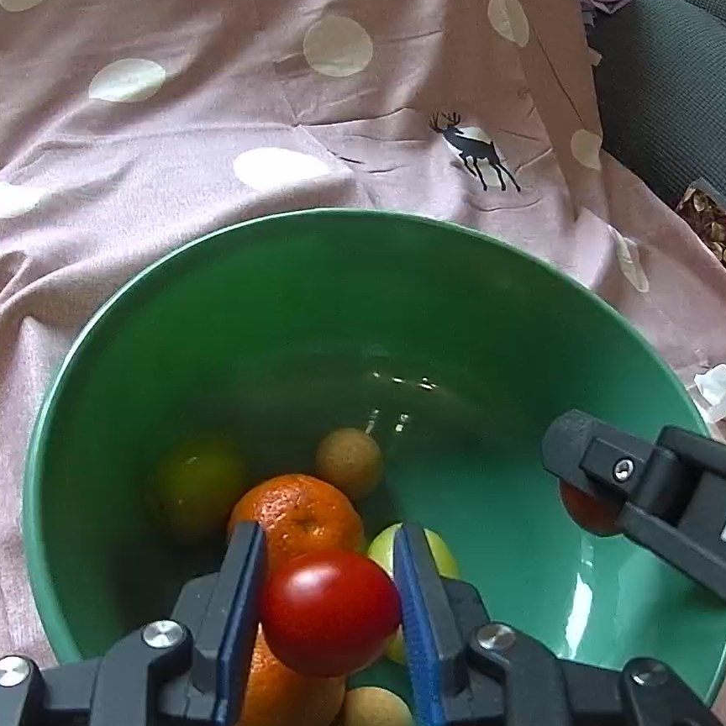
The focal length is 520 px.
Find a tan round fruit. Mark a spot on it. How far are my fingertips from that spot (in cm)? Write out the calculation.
Where the fingertips would meet: at (335, 543), depth ≈ 13.1 cm
Tan round fruit: at (345, 456), depth ≈ 17.8 cm
Forward = object depth - fingertip depth = 17.8 - 13.1 = 4.7 cm
Right of the fingertips ≈ 0.3 cm
Down from the fingertips ≈ -1.8 cm
Straight-line distance = √(forward² + right² + down²) = √(4.7² + 0.3² + (-1.8)²) = 5.0 cm
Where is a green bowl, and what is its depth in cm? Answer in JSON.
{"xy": [276, 331], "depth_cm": 19.1}
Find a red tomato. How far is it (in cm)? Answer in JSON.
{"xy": [327, 604], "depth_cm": 9.5}
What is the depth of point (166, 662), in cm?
7.1
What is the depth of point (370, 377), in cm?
21.1
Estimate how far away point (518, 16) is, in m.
0.388
